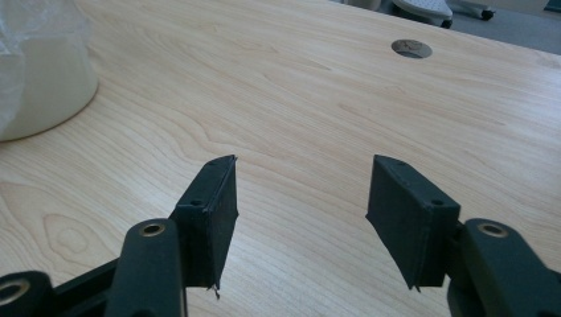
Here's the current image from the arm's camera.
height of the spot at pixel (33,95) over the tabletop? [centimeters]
3.9
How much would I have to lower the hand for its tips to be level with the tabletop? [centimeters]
8.8
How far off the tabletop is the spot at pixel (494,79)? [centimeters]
0.0
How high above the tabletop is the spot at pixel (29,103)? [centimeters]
3.3
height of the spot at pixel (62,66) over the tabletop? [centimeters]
4.8
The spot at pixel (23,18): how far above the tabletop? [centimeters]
9.0
